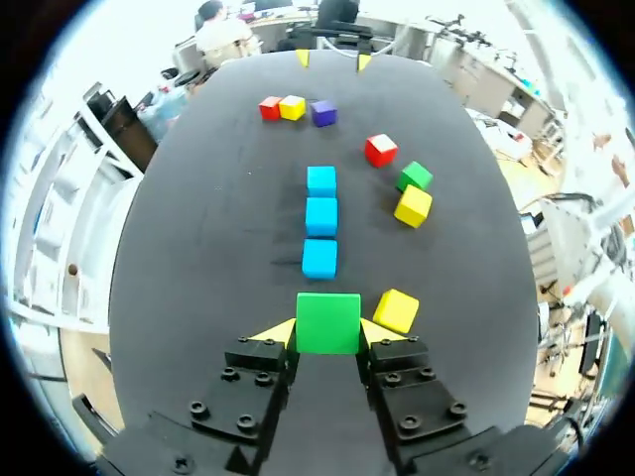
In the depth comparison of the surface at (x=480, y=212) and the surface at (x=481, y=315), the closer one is the surface at (x=481, y=315).
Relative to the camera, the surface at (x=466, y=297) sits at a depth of 20 centimeters.
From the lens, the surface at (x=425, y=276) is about 21 centimeters away.
